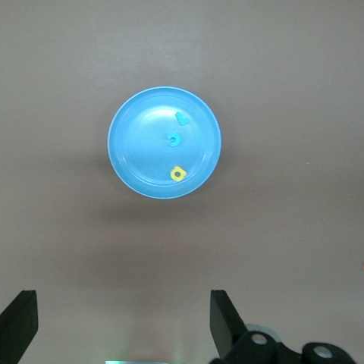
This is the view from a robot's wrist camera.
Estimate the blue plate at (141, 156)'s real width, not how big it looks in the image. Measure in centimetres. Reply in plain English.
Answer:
The blue plate at (141, 156) measures 19.9 centimetres across.
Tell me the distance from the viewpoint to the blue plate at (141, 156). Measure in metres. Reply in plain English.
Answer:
The z-distance from the camera to the blue plate at (141, 156) is 0.540 metres.
